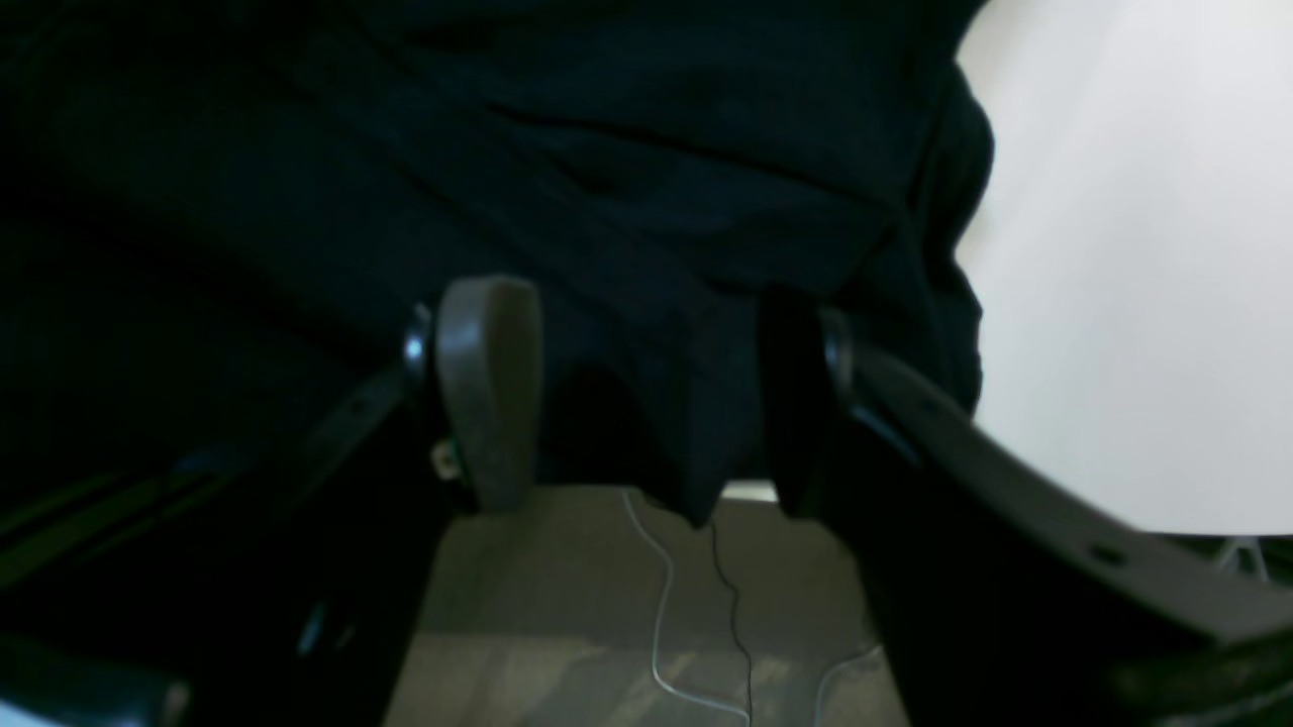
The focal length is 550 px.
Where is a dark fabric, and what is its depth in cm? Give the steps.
Location: (662, 154)
Edges: (68, 261), (954, 261)
Apparent span = 954 - 68 = 886 px
Actual span ≈ 23.1 cm
Distance from the camera = focal length · actual span / apparent span = 550 · 23.1 / 886 = 14.3 cm
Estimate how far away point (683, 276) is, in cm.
14.5
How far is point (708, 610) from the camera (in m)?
1.02
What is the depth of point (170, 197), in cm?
12.9
